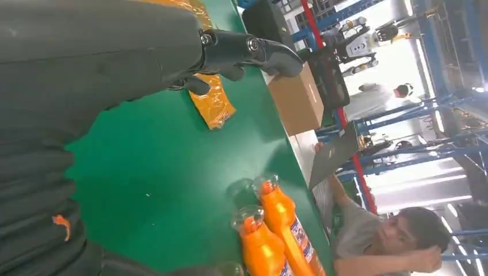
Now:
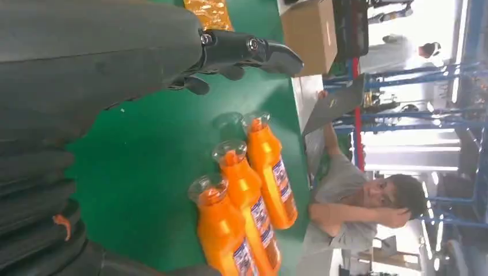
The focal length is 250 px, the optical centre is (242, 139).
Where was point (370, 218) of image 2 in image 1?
[401, 265]
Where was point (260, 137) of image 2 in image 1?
[273, 199]
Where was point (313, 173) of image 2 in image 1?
[328, 226]
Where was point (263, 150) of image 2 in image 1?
[279, 211]
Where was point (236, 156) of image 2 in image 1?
[255, 221]
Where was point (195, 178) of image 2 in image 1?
[219, 252]
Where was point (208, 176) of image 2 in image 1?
[230, 247]
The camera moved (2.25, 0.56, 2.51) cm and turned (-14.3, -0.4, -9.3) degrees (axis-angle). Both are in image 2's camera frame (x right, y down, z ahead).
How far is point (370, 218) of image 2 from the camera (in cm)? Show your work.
In image 1: (401, 265)
Lens distortion: small
Corrected for the turn = (401, 265) rotated by (14.3, 0.4, 9.3) degrees = (372, 216)
Parallax in x = 372 - 370 = 2 px, too small to triangulate
Depth ~ 93.2 cm
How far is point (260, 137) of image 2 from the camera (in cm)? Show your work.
In image 1: (273, 199)
Lens distortion: small
Corrected for the turn = (273, 199) rotated by (14.3, 0.4, 9.3) degrees = (269, 140)
Parallax in x = 269 - 260 = 9 px, too small to triangulate
Depth ~ 54.9 cm
